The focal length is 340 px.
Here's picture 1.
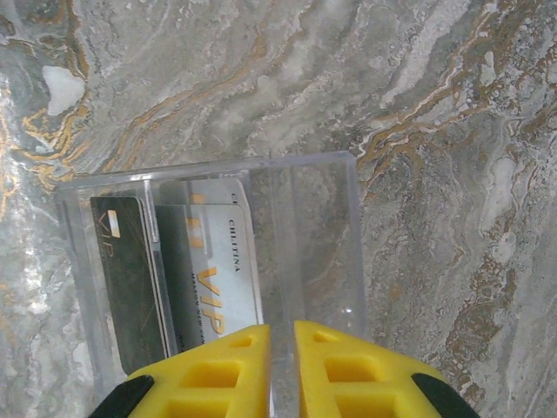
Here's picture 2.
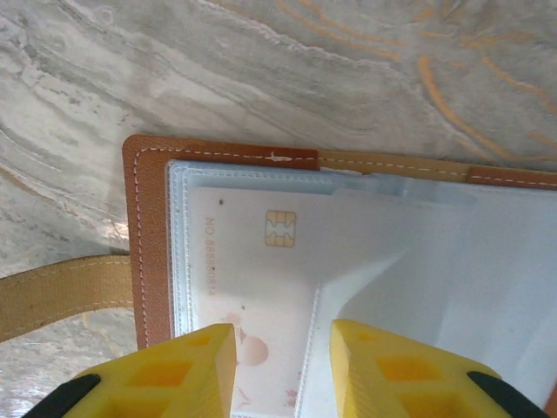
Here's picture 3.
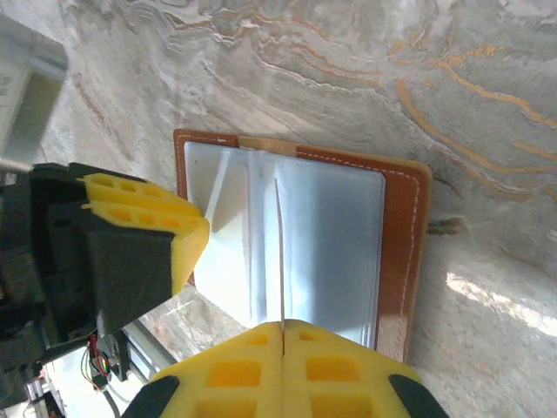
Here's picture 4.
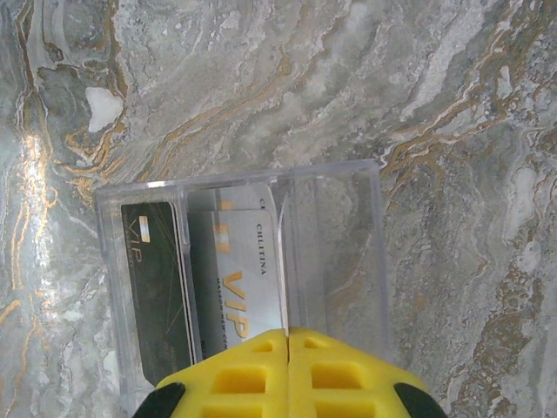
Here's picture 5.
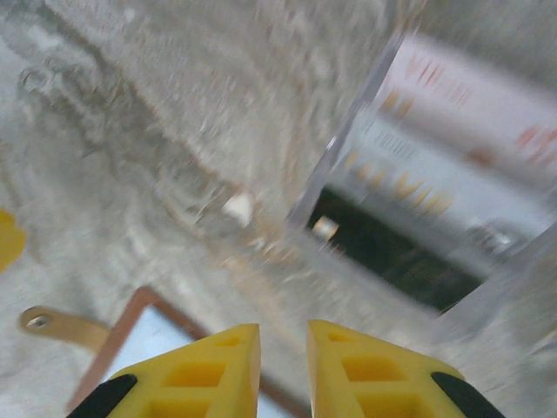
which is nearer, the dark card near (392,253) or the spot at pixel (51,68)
Of the dark card near (392,253) and the spot at pixel (51,68), the lower depth value goes to the dark card near (392,253).
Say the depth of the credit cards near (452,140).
The picture puts the credit cards near (452,140) at a depth of 15.5 cm.
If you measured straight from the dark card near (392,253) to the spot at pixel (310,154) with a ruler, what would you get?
The direct distance between the dark card near (392,253) and the spot at pixel (310,154) works out to 8.4 cm.
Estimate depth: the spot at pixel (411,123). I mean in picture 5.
The camera sees the spot at pixel (411,123) at a depth of 15.7 cm.
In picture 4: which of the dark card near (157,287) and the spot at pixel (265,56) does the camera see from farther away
Comparing the dark card near (157,287) with the spot at pixel (265,56), the object at greater depth is the spot at pixel (265,56).
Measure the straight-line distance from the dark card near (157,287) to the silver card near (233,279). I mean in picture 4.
The dark card near (157,287) and the silver card near (233,279) sit about 3.0 cm from each other.
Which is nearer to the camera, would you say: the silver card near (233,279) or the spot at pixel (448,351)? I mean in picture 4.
Between the silver card near (233,279) and the spot at pixel (448,351), the one closer to the camera is the silver card near (233,279).
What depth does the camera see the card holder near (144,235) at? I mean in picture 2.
From where the picture was taken, the card holder near (144,235) is about 10.9 cm away.
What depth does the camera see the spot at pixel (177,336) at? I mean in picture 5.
The camera sees the spot at pixel (177,336) at a depth of 22.5 cm.
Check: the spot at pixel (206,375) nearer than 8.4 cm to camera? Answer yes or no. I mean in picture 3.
yes
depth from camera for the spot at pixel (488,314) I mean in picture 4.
The spot at pixel (488,314) is at a depth of 18.3 cm.
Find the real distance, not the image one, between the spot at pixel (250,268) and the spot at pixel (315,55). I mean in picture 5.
The real-world distance between the spot at pixel (250,268) and the spot at pixel (315,55) is approximately 14.8 cm.
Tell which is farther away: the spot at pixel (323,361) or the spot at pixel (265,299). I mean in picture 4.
Out of the spot at pixel (323,361) and the spot at pixel (265,299), the one further from the camera is the spot at pixel (265,299).
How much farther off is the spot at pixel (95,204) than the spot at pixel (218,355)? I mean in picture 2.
Behind the spot at pixel (218,355), at a greater camera distance, sits the spot at pixel (95,204), by 3.8 cm.
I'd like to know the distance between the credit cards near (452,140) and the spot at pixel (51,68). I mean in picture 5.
The distance of the credit cards near (452,140) from the spot at pixel (51,68) is about 30.4 cm.
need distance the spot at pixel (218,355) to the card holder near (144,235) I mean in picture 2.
As the crow flies, the spot at pixel (218,355) to the card holder near (144,235) is 5.2 cm.
